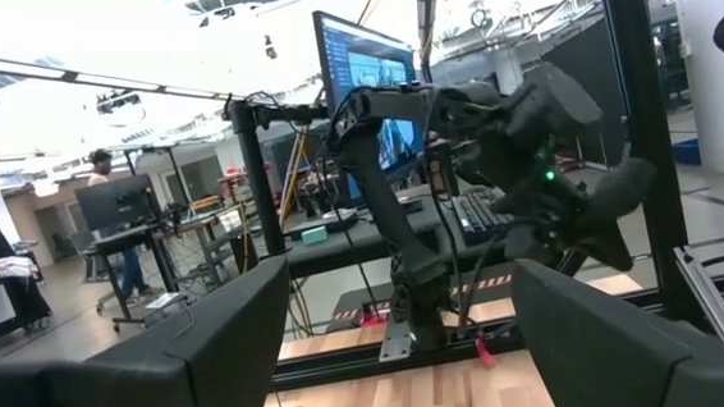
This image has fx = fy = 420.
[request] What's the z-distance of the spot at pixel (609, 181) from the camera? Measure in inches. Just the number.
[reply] 15.9
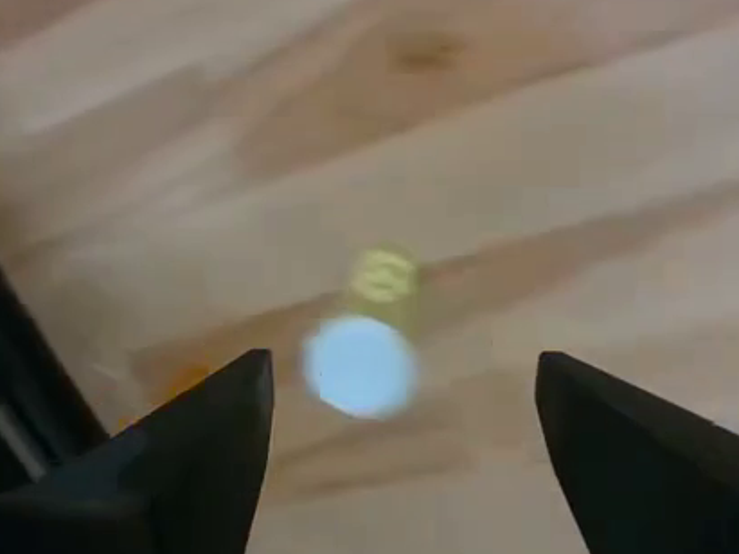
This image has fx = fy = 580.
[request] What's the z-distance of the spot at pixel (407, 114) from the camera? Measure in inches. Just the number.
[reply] 7.0
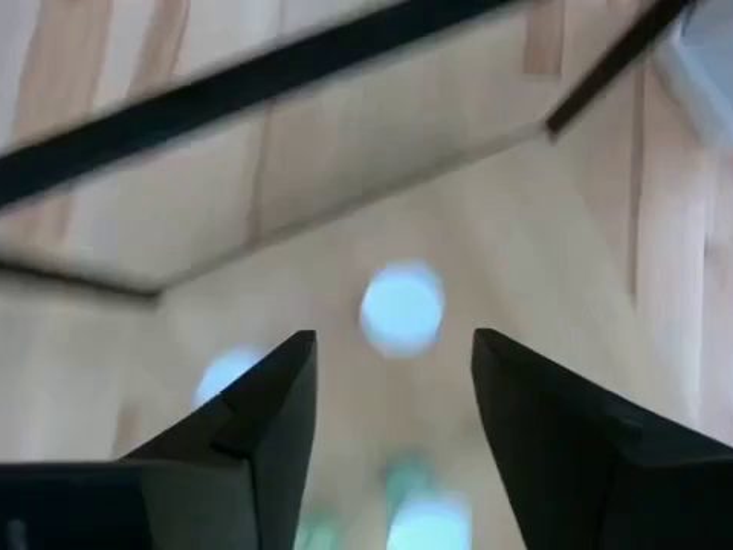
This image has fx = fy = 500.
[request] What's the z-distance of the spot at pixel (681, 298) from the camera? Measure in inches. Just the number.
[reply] 10.8
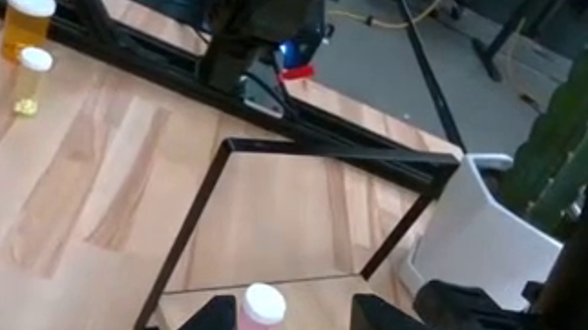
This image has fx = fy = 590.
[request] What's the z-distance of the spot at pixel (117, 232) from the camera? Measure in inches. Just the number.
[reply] 18.8
